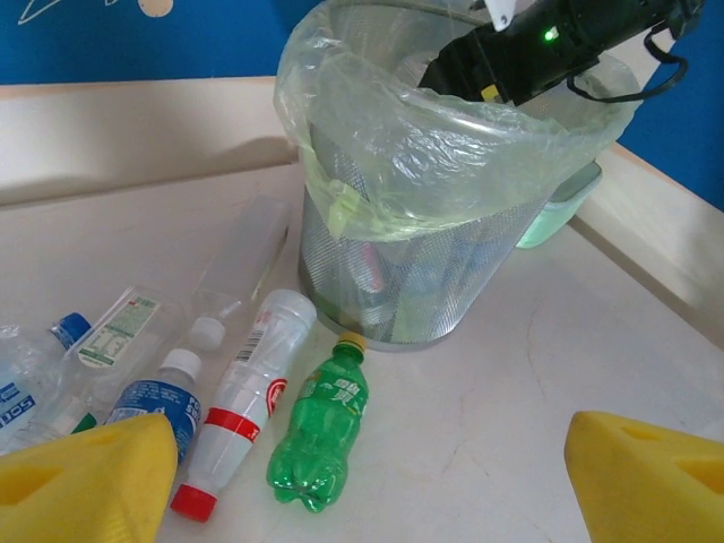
Keeping the bottle at (308, 464) where it is, which way must the red cap at (192, 502) be moved to reach it, right or left? Format: JSON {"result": "right"}
Robot gripper fingers open to 10 cm: is the bottle at (308, 464) narrow enough to fit between them? Format: JSON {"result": true}
To bring the blue label at (144, 396) to the bottle at (308, 464), is the motion to the right or to the left in the image? Format: JSON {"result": "right"}
With respect to the blue label at (144, 396), does the red cap at (192, 502) appear down or up in the frame? Format: JSON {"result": "down"}
